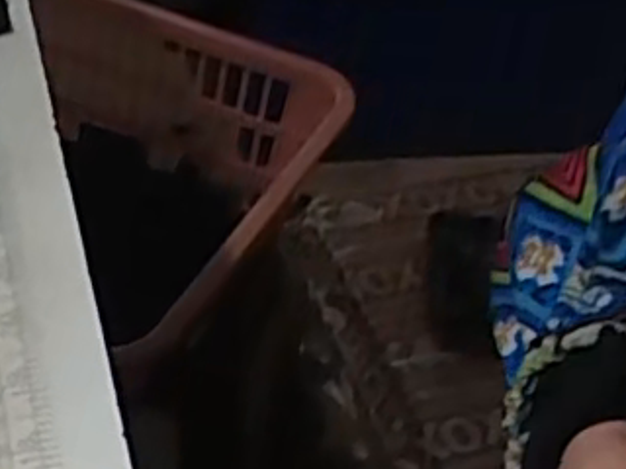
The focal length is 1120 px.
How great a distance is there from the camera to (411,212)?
792 mm

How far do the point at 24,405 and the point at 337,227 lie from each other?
459mm

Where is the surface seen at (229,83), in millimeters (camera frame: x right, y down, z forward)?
(-71, -129, 960)

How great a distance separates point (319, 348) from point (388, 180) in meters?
0.799

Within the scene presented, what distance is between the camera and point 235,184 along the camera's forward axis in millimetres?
1018

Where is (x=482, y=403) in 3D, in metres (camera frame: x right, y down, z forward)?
(0.102, 0.103, 0.694)

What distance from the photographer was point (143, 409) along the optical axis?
3.209 feet

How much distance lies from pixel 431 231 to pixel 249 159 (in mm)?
271

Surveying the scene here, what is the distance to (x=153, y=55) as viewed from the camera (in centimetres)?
96.4

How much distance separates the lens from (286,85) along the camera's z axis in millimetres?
946

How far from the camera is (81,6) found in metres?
0.990

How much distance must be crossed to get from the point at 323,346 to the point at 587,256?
0.493 m

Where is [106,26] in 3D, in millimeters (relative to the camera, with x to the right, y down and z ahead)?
(-183, -185, 990)

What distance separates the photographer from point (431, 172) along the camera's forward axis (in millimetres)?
1591

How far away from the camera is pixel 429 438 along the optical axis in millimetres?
668

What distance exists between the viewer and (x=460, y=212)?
79.9 centimetres

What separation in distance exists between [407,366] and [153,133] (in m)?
0.402
